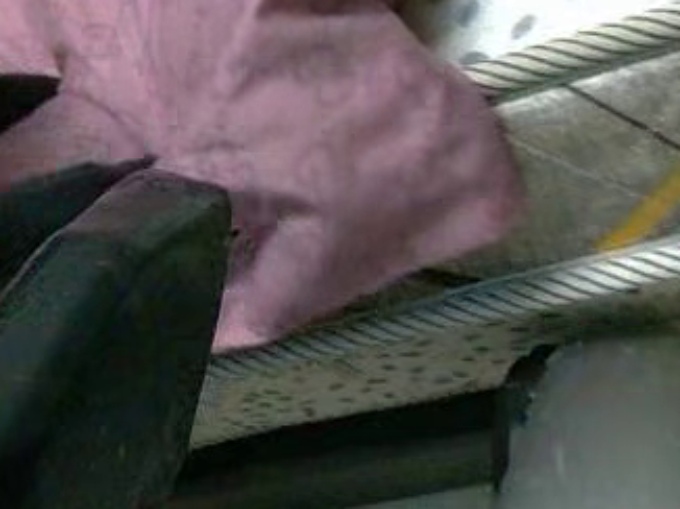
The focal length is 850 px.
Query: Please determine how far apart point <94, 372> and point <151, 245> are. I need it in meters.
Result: 0.013
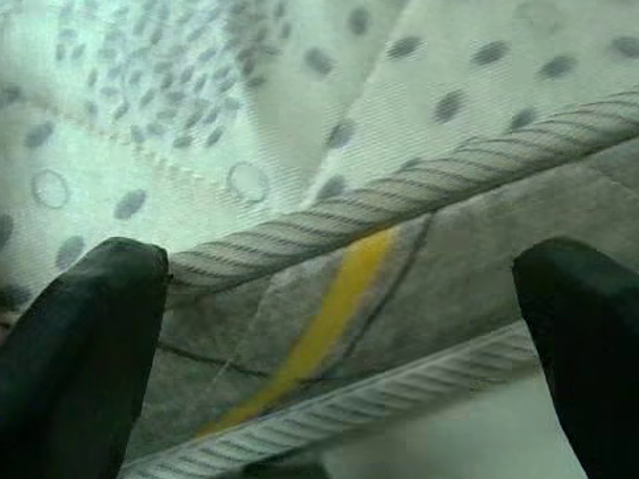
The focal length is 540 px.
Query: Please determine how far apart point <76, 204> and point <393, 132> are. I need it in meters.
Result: 0.074
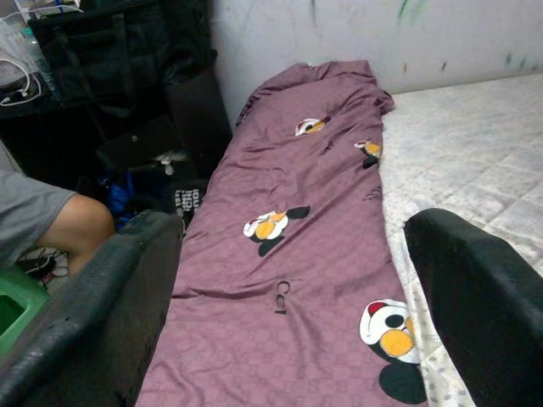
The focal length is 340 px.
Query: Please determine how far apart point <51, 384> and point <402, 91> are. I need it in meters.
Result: 1.288
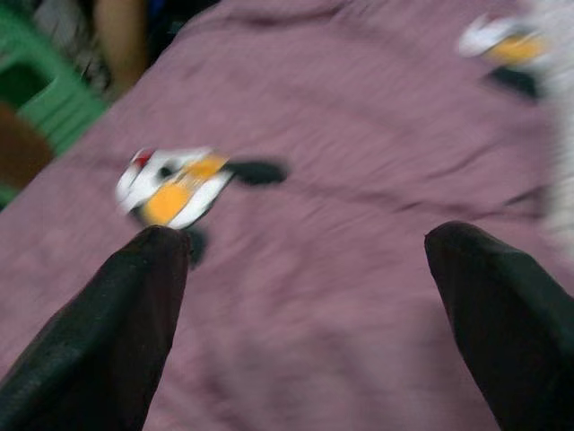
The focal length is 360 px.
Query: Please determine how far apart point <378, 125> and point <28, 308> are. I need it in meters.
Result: 0.269
